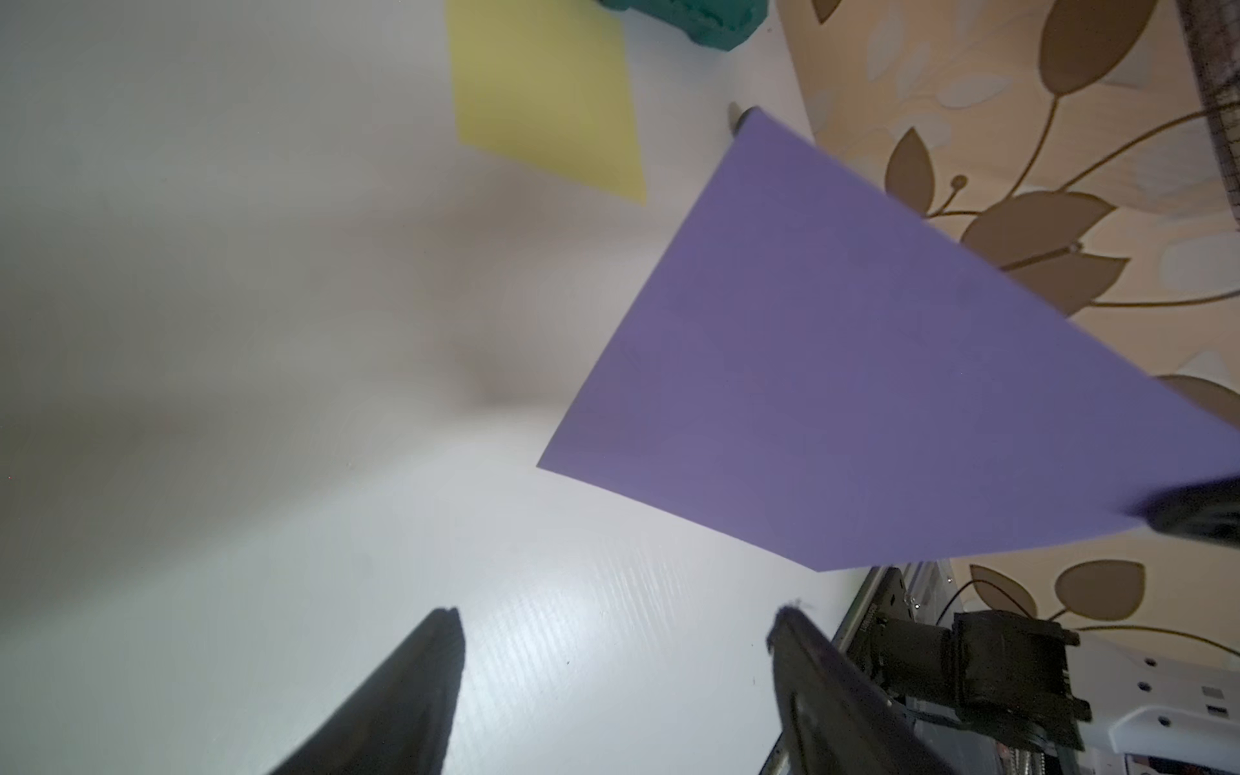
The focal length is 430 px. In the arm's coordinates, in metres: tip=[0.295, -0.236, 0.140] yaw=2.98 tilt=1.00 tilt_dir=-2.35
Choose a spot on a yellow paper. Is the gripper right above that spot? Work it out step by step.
Yellow paper: at (540, 71)
Going straight down, the gripper lands at: (420, 580)
Offset right in the image ≈ 0.036 m
Offset up in the image ≈ 0.285 m
Image right, in the arm's axes = (cos(yaw), sin(yaw)) = (cos(2.98), sin(2.98)) = (-0.987, 0.161)
Image up, in the arm's axes = (-sin(yaw), cos(yaw)) = (-0.161, -0.987)
Move = offset right · image right + offset up · image up = 0.036 · (-0.987, 0.161) + 0.285 · (-0.161, -0.987) = (-0.081, -0.275) m
Goal = tip + move = (0.295, -0.236) + (-0.081, -0.275) = (0.214, -0.511) m
Length of the move = √((-0.081)² + (-0.275)²) = 0.287 m
Lined up (within 0.02 m)? 0.287 ≥ 0.02, so no
